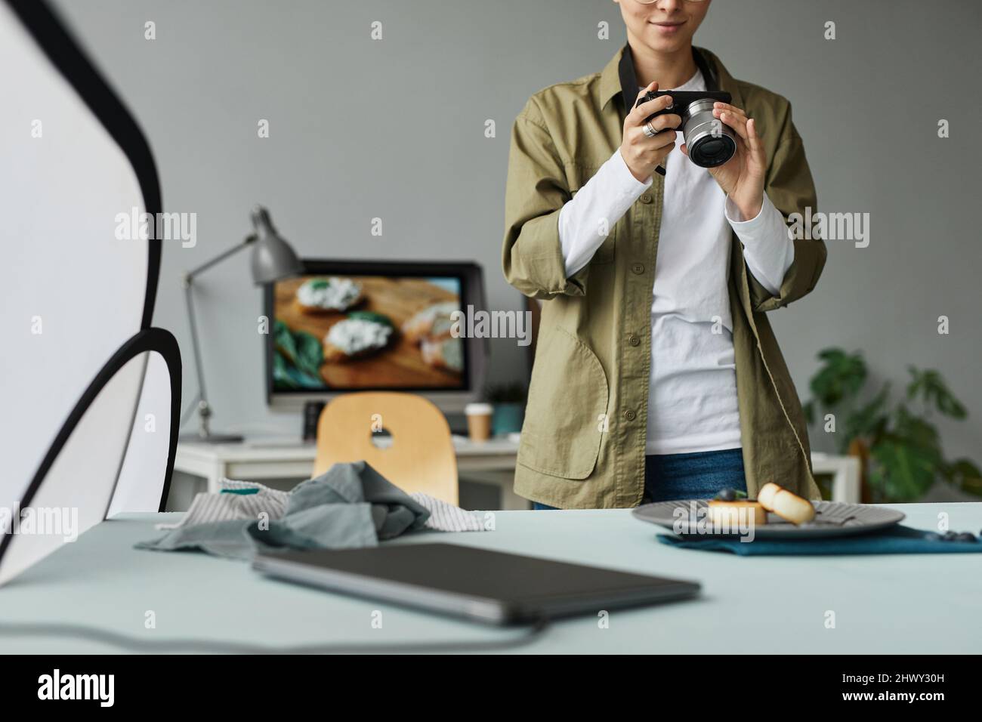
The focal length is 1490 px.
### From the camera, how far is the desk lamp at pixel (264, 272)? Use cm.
Close to 346.0 cm.

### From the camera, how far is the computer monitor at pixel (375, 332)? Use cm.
Close to 375.1 cm.

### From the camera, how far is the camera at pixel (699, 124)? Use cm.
Close to 182.7 cm.

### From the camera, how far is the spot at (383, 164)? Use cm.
Close to 394.9 cm.

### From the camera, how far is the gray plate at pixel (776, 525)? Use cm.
Close to 143.8 cm.

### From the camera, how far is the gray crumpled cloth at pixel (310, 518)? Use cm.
Close to 138.0 cm.

